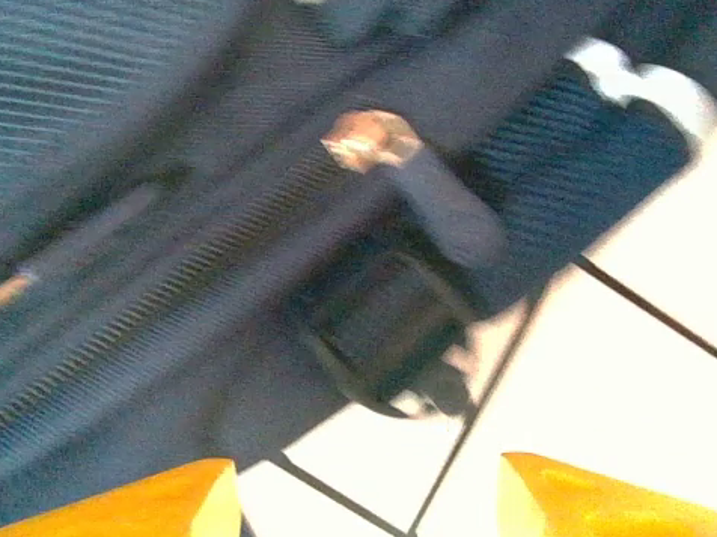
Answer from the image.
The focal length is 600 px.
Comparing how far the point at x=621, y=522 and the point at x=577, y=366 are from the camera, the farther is the point at x=577, y=366.
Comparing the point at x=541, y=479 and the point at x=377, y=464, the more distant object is the point at x=377, y=464.
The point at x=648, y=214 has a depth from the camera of 19.8 centimeters.
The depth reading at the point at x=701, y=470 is 18.8 centimeters.
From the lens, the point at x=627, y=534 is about 7.1 centimeters away.
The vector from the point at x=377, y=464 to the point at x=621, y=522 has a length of 10.8 centimeters.
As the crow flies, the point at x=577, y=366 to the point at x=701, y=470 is 5.2 centimeters.
